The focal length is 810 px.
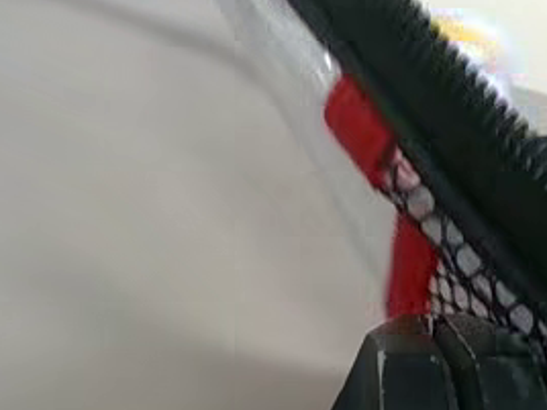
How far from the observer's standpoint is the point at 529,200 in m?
0.072

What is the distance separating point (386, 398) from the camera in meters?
0.070

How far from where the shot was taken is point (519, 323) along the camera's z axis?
0.078 metres

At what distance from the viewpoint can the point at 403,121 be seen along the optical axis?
8.1 centimetres

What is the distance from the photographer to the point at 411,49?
0.264ft

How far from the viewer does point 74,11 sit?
36.3 centimetres

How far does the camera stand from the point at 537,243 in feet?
0.235

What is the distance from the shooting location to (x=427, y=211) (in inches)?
3.36

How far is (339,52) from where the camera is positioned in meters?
0.086
